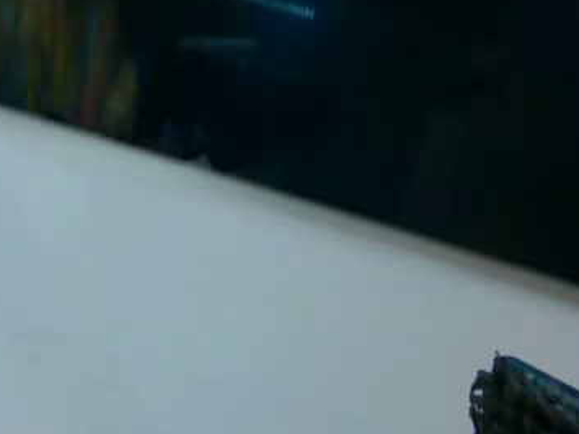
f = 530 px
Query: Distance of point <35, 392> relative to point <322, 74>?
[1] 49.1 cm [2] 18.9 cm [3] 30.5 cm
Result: [1] 49.1 cm
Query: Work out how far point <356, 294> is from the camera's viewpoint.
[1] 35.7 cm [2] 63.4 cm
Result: [2] 63.4 cm
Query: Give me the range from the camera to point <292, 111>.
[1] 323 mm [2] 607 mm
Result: [2] 607 mm
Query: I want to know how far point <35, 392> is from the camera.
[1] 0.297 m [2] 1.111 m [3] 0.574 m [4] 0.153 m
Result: [3] 0.574 m
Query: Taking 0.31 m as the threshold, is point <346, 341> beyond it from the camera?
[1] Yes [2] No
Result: [1] Yes
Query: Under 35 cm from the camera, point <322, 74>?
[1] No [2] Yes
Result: [1] No
